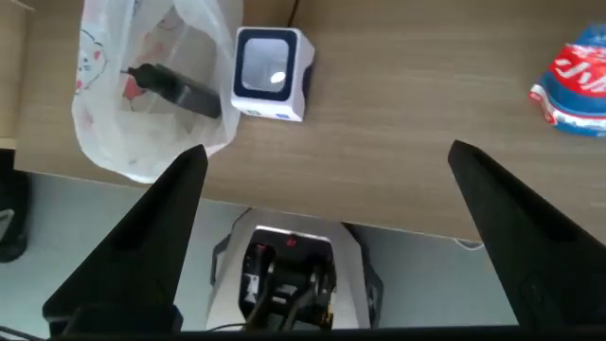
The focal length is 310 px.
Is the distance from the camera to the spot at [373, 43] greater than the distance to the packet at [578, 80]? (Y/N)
Y
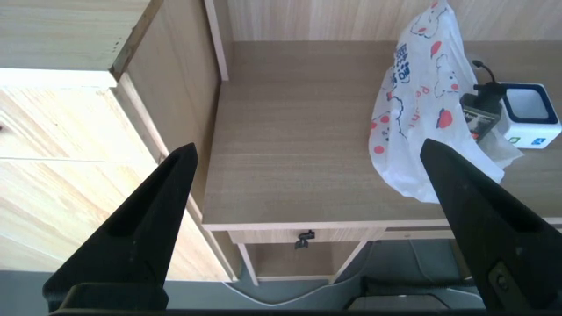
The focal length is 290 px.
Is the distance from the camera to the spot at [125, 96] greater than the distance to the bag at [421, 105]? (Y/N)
N
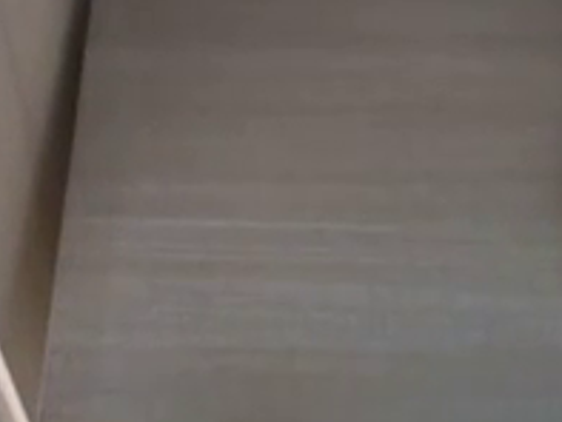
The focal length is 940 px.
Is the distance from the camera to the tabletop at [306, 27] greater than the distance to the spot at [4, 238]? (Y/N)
Y
